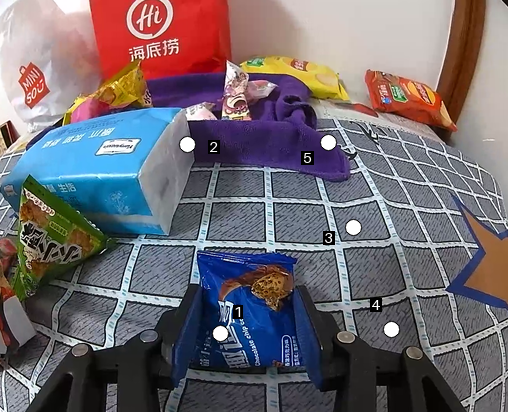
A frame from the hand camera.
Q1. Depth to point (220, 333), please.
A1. Around 3.7 in

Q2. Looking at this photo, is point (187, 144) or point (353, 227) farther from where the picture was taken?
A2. Point (187, 144)

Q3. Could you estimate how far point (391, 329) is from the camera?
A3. Around 3.9 in

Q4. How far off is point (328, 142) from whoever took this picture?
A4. Around 7.4 in

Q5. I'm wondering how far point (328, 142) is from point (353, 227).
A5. Around 3.0 in

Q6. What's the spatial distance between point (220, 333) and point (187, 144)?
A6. Around 5.6 in

